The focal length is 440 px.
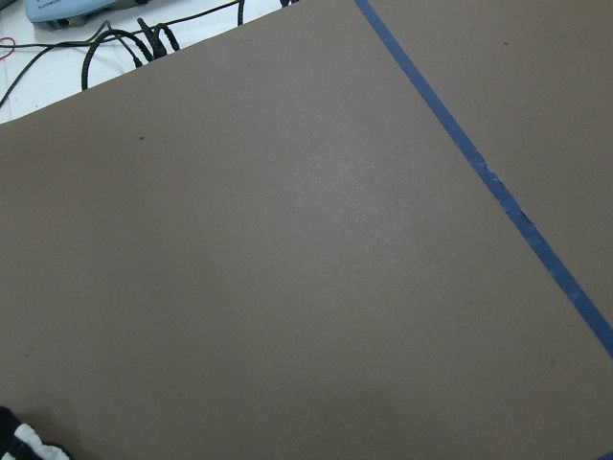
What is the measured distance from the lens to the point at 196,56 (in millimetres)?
388

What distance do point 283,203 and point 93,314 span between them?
146 mm

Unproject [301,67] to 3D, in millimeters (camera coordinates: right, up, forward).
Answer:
(-5, 133, 364)

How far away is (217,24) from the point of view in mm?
559

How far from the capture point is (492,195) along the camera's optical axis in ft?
0.951

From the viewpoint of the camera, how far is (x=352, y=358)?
0.257 m

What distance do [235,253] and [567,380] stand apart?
20.8cm

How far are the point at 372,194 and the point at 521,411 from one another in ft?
0.509

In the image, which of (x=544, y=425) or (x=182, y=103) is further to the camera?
(x=182, y=103)

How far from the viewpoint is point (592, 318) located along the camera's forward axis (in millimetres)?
248

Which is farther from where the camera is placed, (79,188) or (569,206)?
(79,188)

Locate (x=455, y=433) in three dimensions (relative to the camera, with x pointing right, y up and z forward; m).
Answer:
(0.078, -0.108, 0.233)

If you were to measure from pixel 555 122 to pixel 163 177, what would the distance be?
28.5 cm

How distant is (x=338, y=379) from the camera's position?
25.4 centimetres

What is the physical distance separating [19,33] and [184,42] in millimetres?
256

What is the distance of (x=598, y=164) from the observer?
28.9 centimetres

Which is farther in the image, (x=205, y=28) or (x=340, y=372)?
(x=205, y=28)

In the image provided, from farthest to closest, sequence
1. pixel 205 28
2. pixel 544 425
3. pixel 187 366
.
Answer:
pixel 205 28 → pixel 187 366 → pixel 544 425

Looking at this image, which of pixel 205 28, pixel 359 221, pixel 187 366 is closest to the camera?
pixel 187 366

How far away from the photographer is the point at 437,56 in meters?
0.349

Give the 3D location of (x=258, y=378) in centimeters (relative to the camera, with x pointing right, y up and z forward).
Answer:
(-2.9, -8.8, 26.0)

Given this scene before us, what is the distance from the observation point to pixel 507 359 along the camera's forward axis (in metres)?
0.245

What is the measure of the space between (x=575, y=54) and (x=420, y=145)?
141mm
